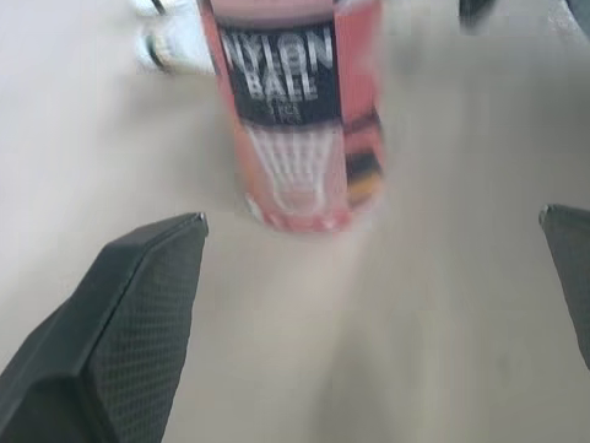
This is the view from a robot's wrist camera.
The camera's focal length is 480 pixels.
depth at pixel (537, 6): 364 millimetres
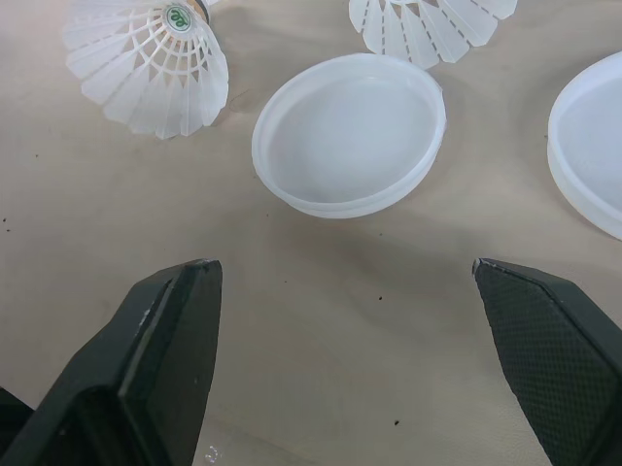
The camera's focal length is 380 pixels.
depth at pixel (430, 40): 144 millimetres
